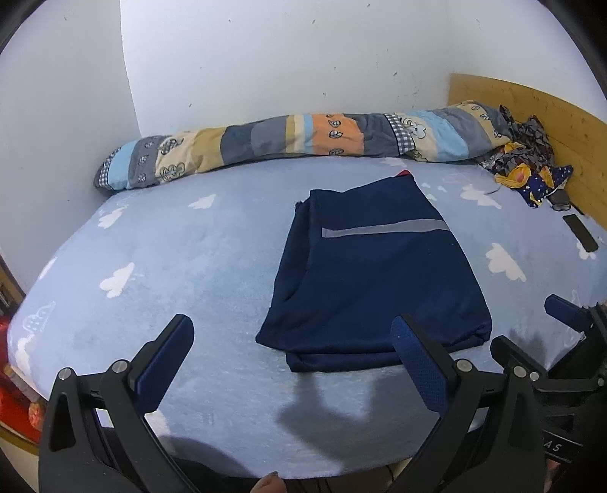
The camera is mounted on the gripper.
Operator: Point to a long patchwork bolster.
Robot: x=303, y=140
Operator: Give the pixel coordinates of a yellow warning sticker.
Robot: I can't tell, because I don't see any yellow warning sticker.
Operator: Point to the cloud-print sheet, then give the depth in mm.
Robot: x=170, y=258, 387 millimeters
Operator: Where in the image can you see a navy garment?
Robot: x=375, y=273
